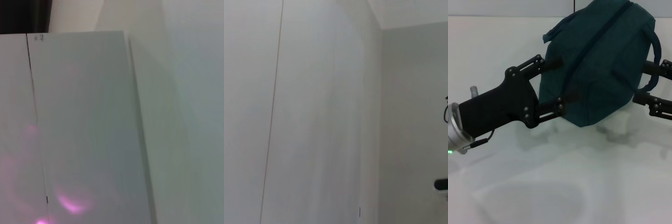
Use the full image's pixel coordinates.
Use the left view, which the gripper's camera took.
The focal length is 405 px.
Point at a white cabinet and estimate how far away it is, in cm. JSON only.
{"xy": [78, 168], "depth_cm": 137.9}
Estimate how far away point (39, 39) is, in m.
1.420
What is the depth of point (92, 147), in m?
1.400
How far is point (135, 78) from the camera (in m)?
1.447
